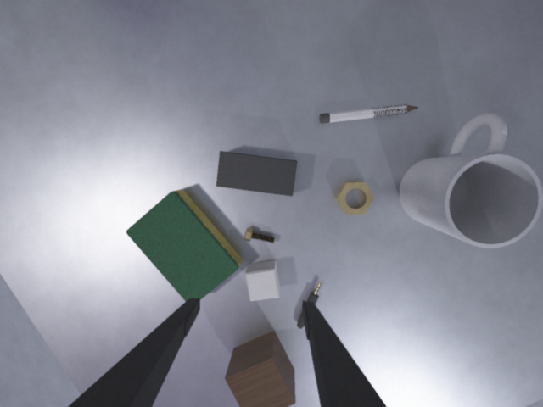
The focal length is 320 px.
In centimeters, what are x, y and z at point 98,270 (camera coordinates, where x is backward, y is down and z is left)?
(-35.4, 7.6, 19.3)

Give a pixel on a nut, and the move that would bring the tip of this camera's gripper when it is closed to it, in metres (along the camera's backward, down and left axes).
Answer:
(364, 202), offset (-0.161, -0.052, -0.103)

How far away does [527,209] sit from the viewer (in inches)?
9.37

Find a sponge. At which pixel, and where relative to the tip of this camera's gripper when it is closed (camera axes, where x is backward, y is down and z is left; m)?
(184, 246), offset (-0.158, -0.008, 0.077)

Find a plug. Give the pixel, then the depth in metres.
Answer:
[310, 298], 0.336 metres

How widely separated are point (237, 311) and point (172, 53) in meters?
0.28

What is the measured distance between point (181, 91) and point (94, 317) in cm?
27.2

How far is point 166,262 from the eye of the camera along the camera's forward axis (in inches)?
12.52

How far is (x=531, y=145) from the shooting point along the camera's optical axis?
12.39 inches

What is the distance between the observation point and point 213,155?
332mm

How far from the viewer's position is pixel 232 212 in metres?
0.34

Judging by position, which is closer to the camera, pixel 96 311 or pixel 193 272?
pixel 193 272

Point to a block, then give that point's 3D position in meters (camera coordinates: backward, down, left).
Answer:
(262, 281), at (-0.314, 0.077, 0.009)

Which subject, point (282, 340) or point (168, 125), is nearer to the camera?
point (168, 125)

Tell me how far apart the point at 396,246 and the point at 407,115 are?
13.4cm

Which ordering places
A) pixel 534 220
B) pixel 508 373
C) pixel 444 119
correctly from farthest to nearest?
pixel 508 373 → pixel 444 119 → pixel 534 220

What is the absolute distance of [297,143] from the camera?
32.6 cm

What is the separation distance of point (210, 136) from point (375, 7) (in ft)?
0.67

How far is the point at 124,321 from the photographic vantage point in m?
0.36

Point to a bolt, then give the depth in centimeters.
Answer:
(257, 236), 33.0 centimeters

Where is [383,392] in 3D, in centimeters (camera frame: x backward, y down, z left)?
(-35.4, 21.1, -12.6)

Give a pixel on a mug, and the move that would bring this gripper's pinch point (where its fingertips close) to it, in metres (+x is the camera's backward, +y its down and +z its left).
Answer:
(478, 194), offset (-0.143, -0.059, -0.207)

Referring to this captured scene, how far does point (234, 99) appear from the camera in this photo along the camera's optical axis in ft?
1.06
